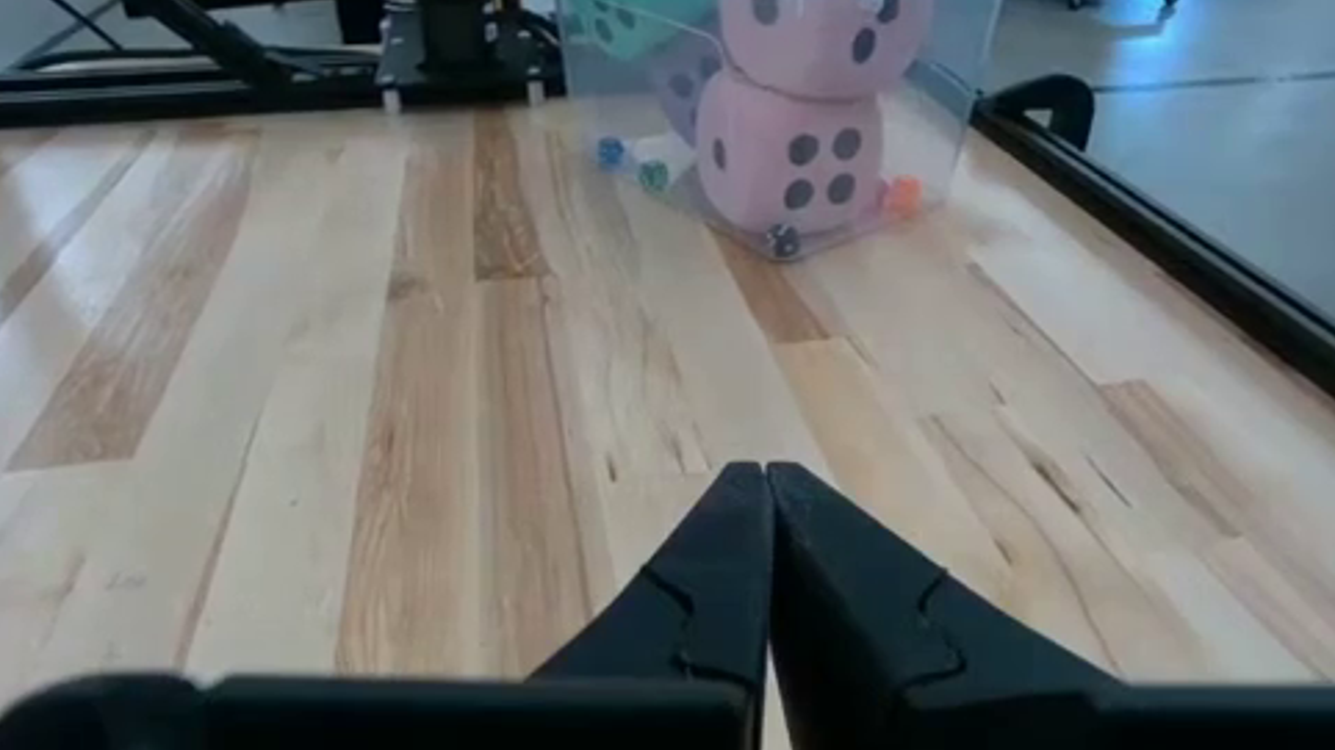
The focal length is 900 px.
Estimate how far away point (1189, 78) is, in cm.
344.8
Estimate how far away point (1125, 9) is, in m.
4.264
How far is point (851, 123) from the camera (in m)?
0.449
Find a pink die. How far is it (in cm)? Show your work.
Position in the image: (785, 148)
Opposite edges: (696, 142), (878, 178)
Span in the image = √((878 − 696)² + (178 − 142)²) = 186 px
Physical span ≈ 10.1 cm
Distance from the camera = focal length × physical span / span in the image = 900 × 10.1 / 186 = 48.9 cm
